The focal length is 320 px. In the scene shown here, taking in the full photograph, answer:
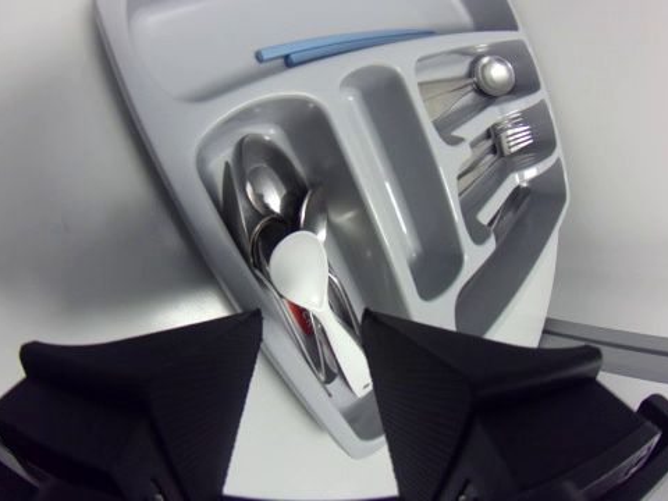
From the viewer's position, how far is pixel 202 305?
5.37 inches

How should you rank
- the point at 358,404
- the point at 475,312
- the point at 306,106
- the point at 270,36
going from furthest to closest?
the point at 475,312 > the point at 358,404 > the point at 270,36 > the point at 306,106

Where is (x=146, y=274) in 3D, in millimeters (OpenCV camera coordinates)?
(-81, 12, 121)

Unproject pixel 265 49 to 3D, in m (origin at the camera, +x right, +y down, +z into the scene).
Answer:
(-0.034, -0.104, 0.137)

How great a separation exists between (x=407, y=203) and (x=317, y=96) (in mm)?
90

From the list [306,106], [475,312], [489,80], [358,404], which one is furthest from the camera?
[489,80]

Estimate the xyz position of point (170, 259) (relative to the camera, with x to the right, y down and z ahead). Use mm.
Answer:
(-72, 5, 127)

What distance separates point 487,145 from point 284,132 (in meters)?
0.219

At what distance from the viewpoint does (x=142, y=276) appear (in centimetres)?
12.0

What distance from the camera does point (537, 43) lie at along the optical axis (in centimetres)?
38.0

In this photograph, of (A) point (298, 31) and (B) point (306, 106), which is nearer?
(B) point (306, 106)

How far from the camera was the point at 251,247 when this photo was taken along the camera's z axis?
0.121 metres

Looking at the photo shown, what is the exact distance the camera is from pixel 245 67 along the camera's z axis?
0.446 ft

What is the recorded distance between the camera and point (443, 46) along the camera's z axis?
0.500 feet

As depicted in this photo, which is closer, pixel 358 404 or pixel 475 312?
pixel 358 404

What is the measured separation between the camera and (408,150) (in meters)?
0.162

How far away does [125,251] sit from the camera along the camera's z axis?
0.375ft

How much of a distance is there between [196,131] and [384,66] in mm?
94

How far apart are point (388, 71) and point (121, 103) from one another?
127 mm

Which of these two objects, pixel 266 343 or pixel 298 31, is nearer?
pixel 266 343

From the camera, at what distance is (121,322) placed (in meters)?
0.115

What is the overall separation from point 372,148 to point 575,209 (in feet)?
1.938

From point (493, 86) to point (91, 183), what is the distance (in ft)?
1.097
